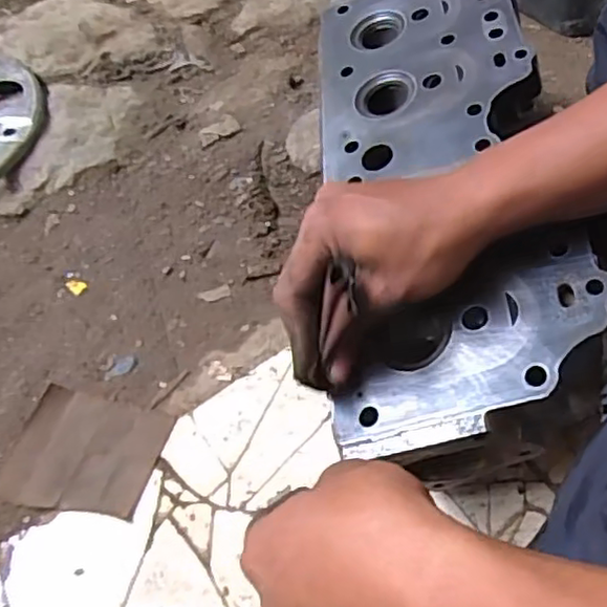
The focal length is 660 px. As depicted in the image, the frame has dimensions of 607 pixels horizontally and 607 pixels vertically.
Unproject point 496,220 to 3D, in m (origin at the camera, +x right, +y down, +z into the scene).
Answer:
(0.104, -0.045, 0.341)

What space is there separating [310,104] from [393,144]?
22.0 centimetres

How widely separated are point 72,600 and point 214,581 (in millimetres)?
84

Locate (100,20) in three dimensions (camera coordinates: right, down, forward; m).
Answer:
(-0.222, -0.322, 0.776)

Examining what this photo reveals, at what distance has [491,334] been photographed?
1.219 feet

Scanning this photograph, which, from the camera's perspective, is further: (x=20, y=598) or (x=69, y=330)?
(x=69, y=330)

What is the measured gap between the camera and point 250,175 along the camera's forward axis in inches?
25.34

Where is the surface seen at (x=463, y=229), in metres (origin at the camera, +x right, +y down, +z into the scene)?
(0.086, -0.040, 0.341)

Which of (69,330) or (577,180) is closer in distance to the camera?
(577,180)

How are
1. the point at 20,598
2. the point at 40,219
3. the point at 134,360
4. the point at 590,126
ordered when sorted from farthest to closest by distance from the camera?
the point at 40,219, the point at 134,360, the point at 20,598, the point at 590,126

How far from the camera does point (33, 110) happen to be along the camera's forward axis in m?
0.693

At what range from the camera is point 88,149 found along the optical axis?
66.6cm

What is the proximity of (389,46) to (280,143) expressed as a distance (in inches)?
6.28

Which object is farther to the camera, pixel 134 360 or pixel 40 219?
pixel 40 219

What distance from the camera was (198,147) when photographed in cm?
66.7

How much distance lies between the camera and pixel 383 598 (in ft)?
0.790

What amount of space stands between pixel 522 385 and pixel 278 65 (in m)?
0.501

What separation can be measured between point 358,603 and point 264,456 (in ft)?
0.835

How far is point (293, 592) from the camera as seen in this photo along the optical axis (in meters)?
0.276

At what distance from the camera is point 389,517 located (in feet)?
0.823

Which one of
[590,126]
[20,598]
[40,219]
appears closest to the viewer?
[590,126]

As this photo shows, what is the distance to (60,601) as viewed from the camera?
473 millimetres

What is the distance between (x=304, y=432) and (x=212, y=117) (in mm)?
345
